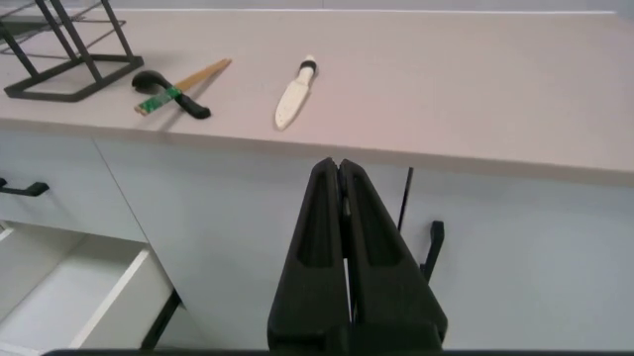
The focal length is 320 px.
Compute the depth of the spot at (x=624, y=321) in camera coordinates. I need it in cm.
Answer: About 44.0 cm.
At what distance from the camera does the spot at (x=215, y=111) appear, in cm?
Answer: About 38.6 cm.
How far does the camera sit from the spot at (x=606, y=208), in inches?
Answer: About 12.8 in.
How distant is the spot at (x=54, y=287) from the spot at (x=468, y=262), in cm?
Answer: About 80.3 cm.
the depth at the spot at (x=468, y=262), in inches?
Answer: About 16.6 in.
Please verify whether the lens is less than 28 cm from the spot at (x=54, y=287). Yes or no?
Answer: No.
